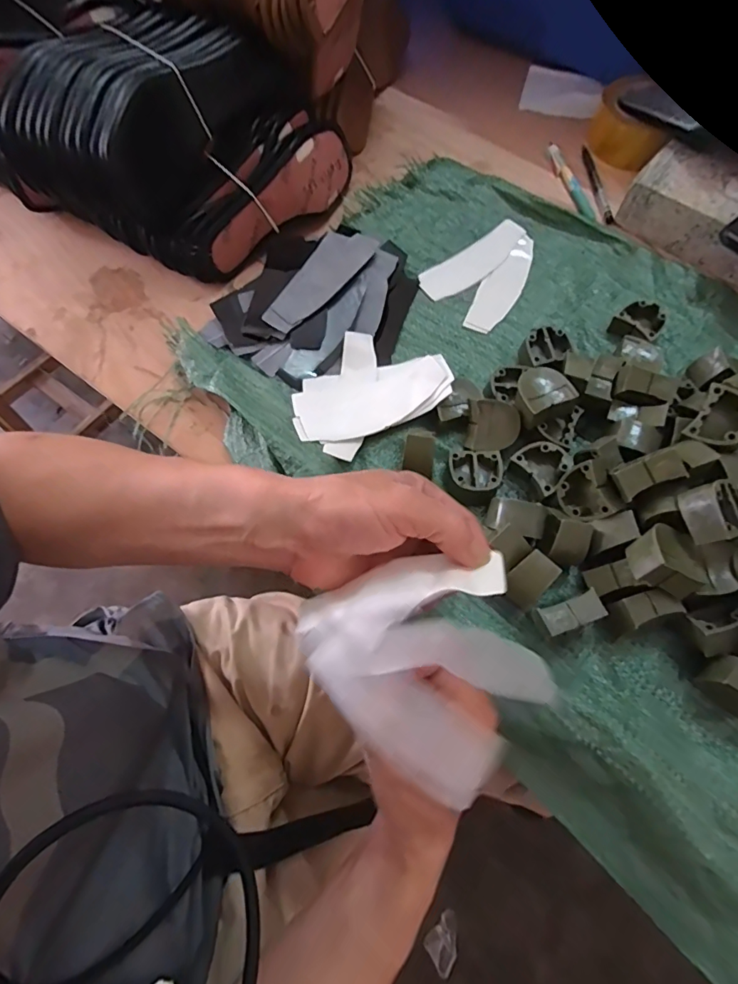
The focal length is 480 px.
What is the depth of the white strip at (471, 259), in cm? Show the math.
Edge pixels: (424, 293), (524, 229)
True span: about 12.9 cm
Apparent span = sqrt((524 - 424)^2 + (293 - 229)^2) = 119 px
Depth = focal length * true span / apparent span = 480 * 12.9 / 119 = 52.0 cm
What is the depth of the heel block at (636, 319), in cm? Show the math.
Edge pixels: (609, 323), (665, 323)
True span: about 5.4 cm
Apparent span = 665 - 609 = 56 px
Depth = focal length * true span / apparent span = 480 * 5.4 / 56 = 46.3 cm
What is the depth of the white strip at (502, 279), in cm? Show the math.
Edge pixels: (531, 238), (464, 328)
True span: about 11.7 cm
Apparent span = sqrt((531 - 464)^2 + (328 - 238)^2) = 112 px
Depth = focal length * true span / apparent span = 480 * 11.7 / 112 = 50.1 cm
